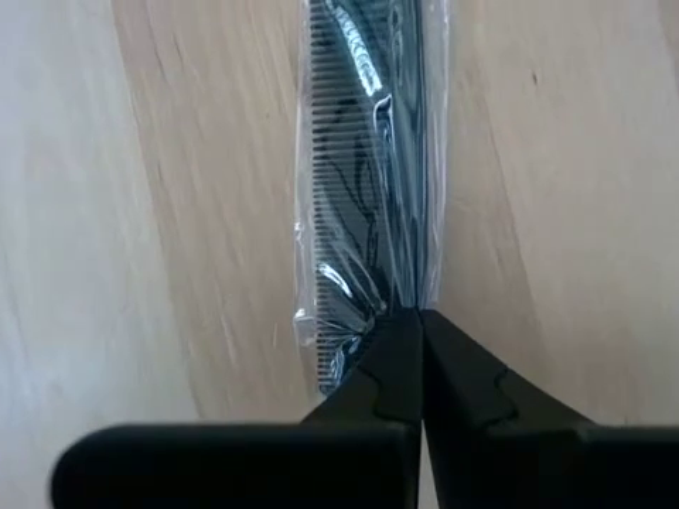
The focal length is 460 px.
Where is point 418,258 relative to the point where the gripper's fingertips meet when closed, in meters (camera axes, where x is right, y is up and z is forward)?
(0.000, 0.017, 0.006)

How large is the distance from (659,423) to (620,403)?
0.011 meters

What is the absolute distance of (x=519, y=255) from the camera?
113 millimetres

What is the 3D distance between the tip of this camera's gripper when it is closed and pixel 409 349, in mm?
28

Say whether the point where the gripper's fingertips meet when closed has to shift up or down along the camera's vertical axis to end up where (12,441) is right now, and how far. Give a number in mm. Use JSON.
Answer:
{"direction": "down", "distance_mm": 36}

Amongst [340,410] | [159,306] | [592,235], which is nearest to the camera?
[340,410]

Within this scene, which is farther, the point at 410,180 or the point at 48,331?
the point at 48,331

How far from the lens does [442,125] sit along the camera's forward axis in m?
0.117

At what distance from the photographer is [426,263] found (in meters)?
0.114

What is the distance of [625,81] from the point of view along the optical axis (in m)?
0.108

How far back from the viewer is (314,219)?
0.120m

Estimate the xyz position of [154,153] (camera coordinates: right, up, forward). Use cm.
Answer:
(-5.1, 2.8, 13.2)

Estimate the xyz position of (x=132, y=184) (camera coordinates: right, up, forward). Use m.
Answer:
(-0.057, 0.020, 0.133)

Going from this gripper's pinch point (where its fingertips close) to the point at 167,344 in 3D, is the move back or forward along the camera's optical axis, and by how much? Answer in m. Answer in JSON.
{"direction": "forward", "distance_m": 0.023}

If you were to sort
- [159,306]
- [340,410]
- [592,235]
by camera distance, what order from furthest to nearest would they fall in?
[159,306] > [592,235] > [340,410]

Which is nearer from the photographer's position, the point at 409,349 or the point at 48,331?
the point at 409,349

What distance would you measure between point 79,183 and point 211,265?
0.149 ft

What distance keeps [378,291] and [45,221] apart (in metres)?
0.098

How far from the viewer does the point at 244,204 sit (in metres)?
0.127

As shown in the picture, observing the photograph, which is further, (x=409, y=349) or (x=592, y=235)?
(x=592, y=235)

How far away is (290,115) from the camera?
12.4cm

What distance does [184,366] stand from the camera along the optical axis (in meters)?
0.130

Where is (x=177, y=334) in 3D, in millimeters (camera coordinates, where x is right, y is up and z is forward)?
(-44, -22, 130)

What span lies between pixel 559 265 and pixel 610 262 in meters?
0.012

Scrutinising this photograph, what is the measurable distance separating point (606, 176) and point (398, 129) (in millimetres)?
54

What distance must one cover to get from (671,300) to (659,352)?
0.013m

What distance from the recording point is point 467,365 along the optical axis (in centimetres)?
7.5
